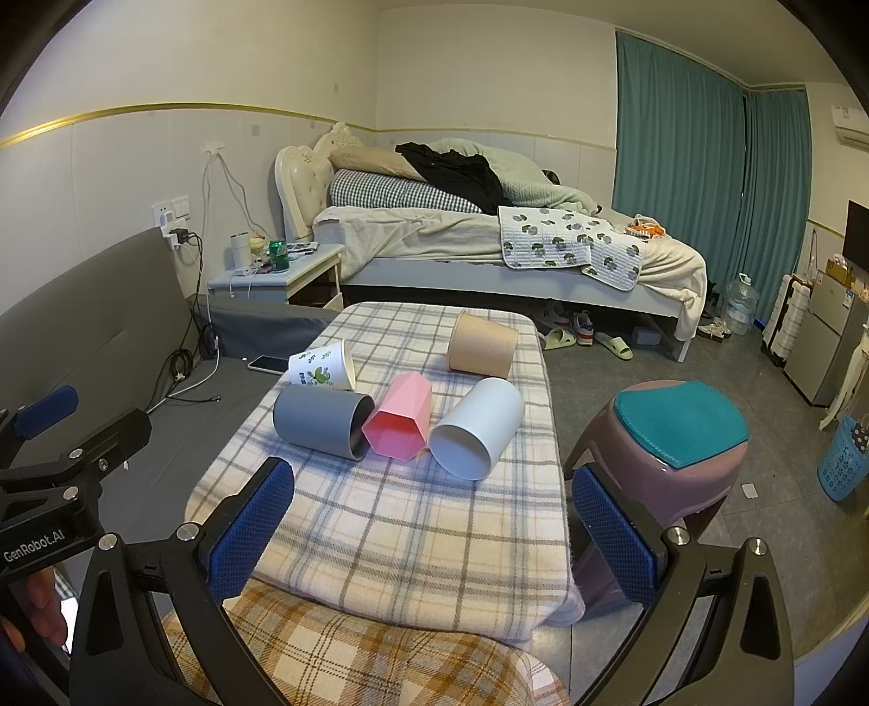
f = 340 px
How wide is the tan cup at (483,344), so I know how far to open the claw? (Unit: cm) Around 8.8 centimeters across.
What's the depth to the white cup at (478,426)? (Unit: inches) The depth is 12.1 inches.
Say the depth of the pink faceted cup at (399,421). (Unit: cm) Close to 33.0 centimeters.
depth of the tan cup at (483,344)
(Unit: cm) I'd say 44.9 centimeters.
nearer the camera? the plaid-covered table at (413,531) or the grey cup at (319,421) The plaid-covered table is in front.
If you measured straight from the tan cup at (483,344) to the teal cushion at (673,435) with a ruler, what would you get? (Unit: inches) Estimated: 13.7 inches.
